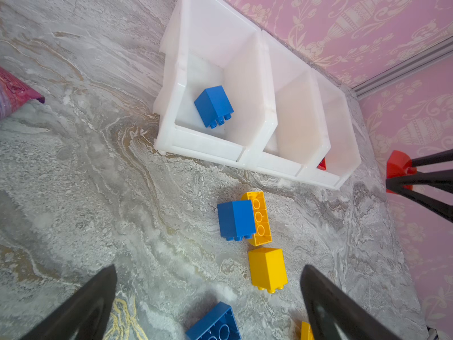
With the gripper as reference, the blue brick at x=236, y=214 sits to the right.
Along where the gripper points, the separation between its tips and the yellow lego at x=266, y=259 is 97 mm.
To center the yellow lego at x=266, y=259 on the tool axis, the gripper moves 70 mm right and 109 mm down.
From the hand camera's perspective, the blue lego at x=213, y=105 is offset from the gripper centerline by 44 mm up.
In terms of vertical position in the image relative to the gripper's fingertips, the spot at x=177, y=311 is further down.
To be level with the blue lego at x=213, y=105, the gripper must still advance 189 mm.
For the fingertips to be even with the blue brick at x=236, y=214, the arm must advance 114 mm.
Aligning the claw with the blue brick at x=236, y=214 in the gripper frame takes 33 mm right and 59 mm down.
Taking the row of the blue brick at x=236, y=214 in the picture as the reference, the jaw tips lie below it.
